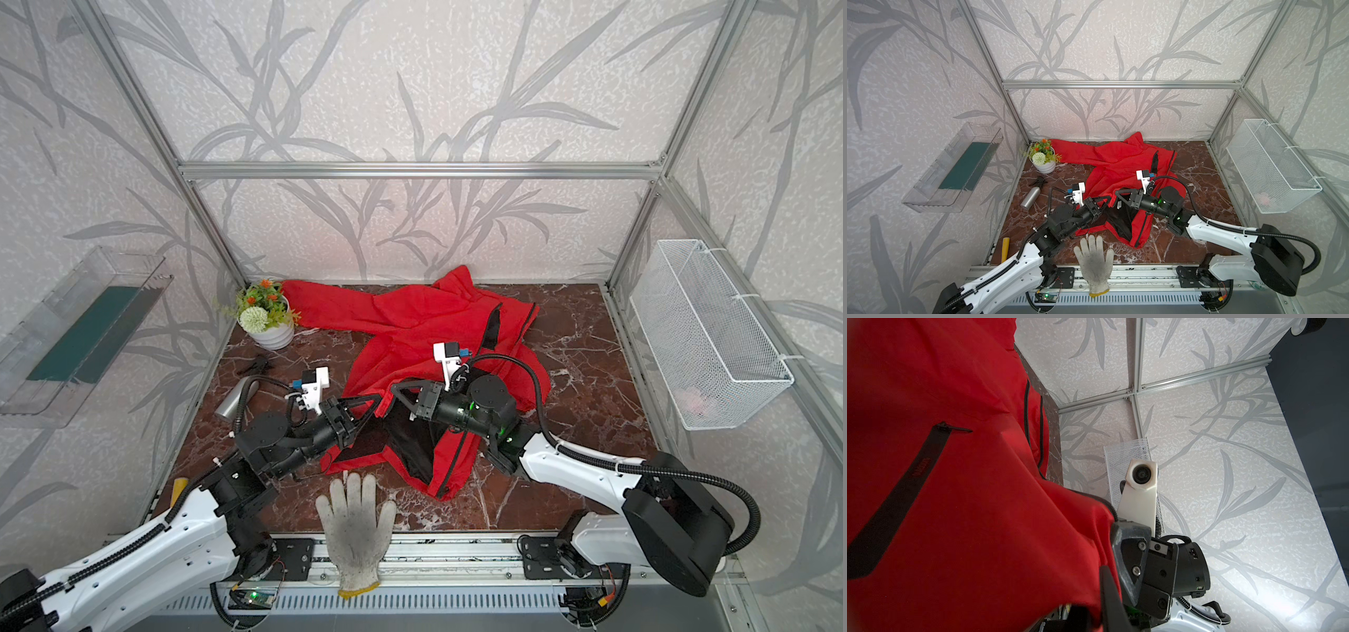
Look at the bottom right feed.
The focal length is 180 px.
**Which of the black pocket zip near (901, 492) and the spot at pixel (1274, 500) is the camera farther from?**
The spot at pixel (1274, 500).

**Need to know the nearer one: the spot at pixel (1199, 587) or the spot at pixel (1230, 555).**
The spot at pixel (1199, 587).

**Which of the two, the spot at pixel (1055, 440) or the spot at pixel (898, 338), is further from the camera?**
The spot at pixel (1055, 440).

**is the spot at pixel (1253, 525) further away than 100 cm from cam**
No.

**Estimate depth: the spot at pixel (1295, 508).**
About 65.3 cm.

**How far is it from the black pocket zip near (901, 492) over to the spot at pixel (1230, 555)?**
About 88.6 cm.

